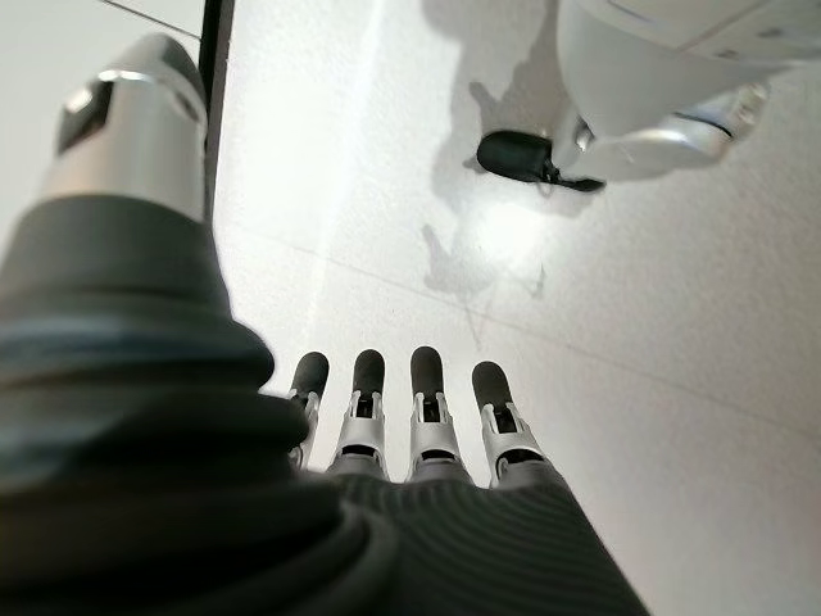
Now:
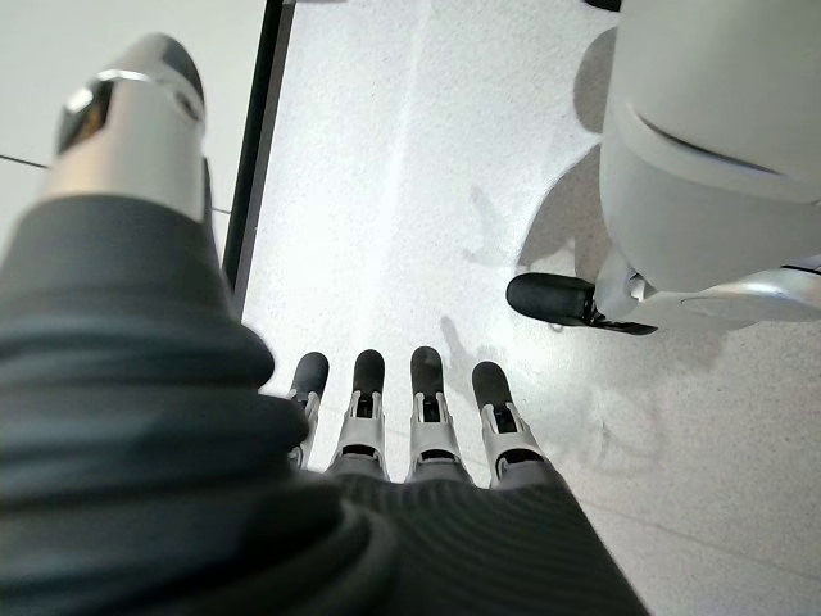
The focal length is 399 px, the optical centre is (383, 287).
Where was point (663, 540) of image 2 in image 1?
[559, 349]
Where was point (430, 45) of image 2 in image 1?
out of view
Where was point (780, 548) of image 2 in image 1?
[645, 357]
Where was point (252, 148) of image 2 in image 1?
out of view
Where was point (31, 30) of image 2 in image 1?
out of view
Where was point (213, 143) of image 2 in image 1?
out of view
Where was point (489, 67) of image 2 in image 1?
out of view
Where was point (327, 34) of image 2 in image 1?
out of view
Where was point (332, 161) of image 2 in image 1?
out of view
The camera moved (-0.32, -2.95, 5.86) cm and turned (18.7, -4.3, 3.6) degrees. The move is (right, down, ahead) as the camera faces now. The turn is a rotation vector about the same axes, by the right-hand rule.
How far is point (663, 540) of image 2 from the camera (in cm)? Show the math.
In image 1: (559, 349)
Lens distortion: too large to triangulate
Depth by eye ~ 51.0 cm
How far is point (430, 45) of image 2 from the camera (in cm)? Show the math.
In image 1: out of view, so can't triangulate
Depth by eye ~ 61.9 cm
